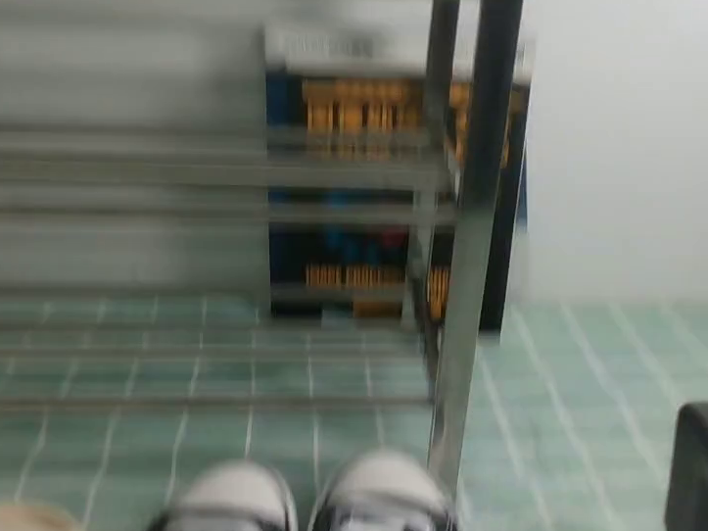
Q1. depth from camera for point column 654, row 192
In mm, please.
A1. 811

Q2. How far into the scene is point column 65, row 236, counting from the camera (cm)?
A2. 79.0

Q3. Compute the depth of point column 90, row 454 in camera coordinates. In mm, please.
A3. 613

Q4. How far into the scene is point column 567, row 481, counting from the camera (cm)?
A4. 59.6

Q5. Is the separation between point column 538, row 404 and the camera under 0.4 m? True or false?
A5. false

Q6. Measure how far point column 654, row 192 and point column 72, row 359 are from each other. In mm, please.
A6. 531

